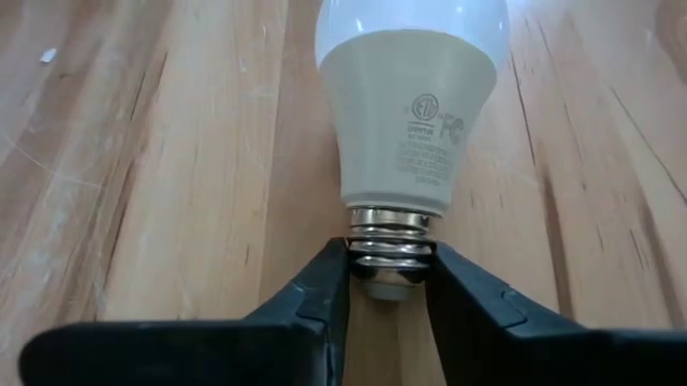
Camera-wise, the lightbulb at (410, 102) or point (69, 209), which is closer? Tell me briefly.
The lightbulb at (410, 102) is closest.
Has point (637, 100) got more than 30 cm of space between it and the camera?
No
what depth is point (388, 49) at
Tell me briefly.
It's 8.6 cm away.
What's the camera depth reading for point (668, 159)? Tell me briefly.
Roughly 12.9 cm from the viewpoint.
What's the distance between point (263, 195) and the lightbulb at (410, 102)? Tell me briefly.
That's roughly 6.5 cm.
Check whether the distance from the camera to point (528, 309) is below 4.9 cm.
No
